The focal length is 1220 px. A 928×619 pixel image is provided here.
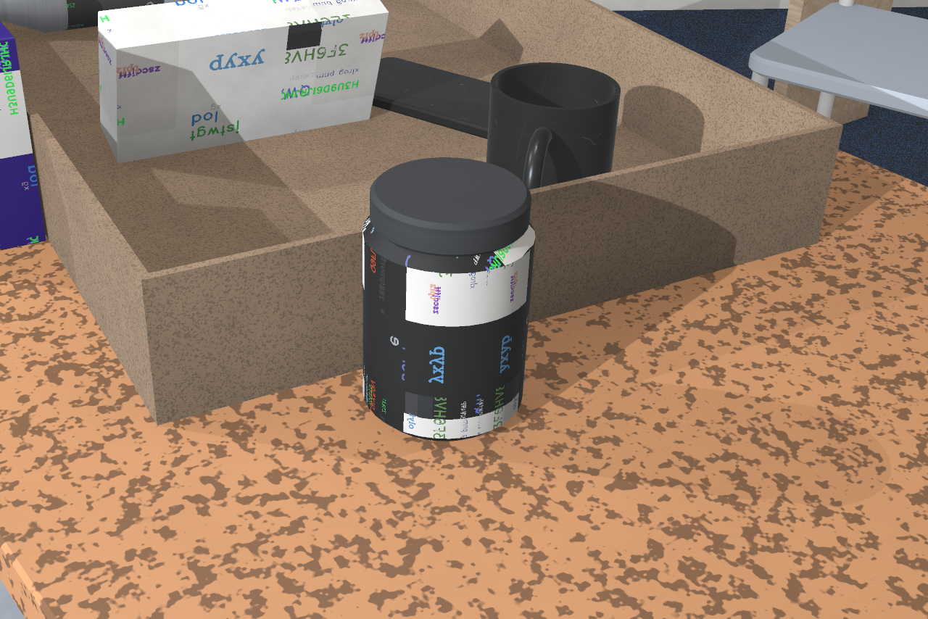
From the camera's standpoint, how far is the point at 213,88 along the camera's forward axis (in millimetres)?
764

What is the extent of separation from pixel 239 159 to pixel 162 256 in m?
0.13

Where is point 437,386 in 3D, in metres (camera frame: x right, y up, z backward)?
(-0.011, -0.033, -0.523)

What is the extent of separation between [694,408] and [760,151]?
166mm

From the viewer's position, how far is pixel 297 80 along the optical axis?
79.2cm

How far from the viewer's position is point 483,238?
49.3 centimetres

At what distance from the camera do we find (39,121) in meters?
0.64

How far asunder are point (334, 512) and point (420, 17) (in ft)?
2.09

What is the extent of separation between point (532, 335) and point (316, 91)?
10.83 inches

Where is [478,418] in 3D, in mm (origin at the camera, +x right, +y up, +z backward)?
(7, -48, -536)

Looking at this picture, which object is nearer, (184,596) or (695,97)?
(184,596)

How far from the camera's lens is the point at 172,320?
52.5 centimetres

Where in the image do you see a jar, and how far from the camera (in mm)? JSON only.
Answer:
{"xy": [446, 296], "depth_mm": 500}

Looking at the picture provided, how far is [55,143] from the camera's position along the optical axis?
62.1 centimetres

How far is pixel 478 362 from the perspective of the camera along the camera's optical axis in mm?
520

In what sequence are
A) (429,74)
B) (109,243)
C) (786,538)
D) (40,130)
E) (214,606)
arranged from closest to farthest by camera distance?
(214,606) → (786,538) → (109,243) → (40,130) → (429,74)

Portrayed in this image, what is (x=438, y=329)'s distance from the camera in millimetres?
508

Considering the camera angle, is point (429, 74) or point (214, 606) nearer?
point (214, 606)
